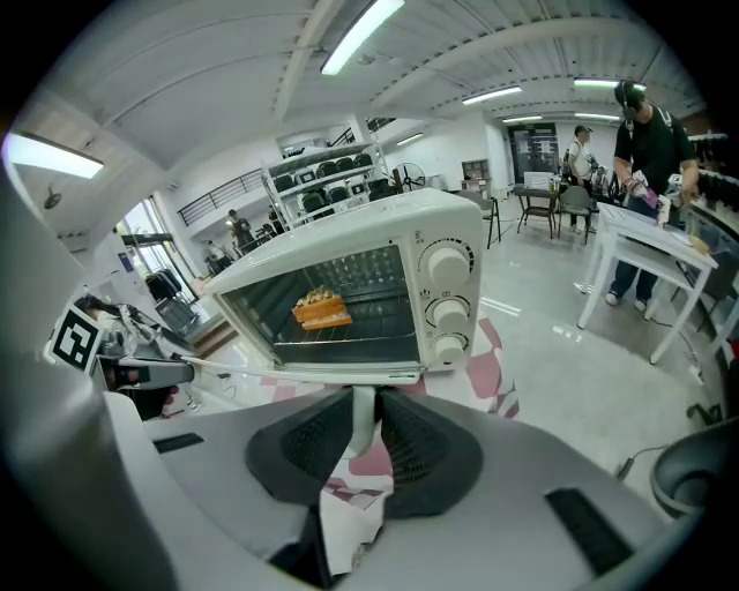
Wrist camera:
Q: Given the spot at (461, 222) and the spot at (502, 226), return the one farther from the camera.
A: the spot at (502, 226)
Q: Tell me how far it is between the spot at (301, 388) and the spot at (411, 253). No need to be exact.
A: ~35 centimeters
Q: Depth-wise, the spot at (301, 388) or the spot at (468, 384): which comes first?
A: the spot at (468, 384)
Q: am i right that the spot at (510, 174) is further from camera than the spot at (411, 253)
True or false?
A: true
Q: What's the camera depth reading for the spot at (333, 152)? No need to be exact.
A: ~222 centimeters
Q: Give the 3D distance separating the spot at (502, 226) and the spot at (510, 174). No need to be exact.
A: ~319 centimeters
